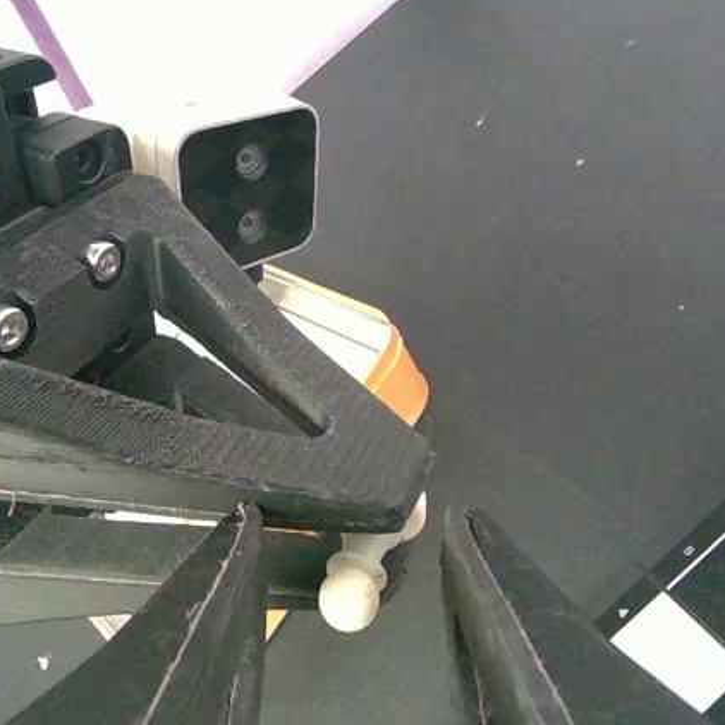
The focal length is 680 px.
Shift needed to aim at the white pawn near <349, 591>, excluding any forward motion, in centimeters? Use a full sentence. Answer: Pointing the fingers straight at the white pawn near <349, 591> calls for a shift of 0.0 cm to the left and 0.4 cm down.
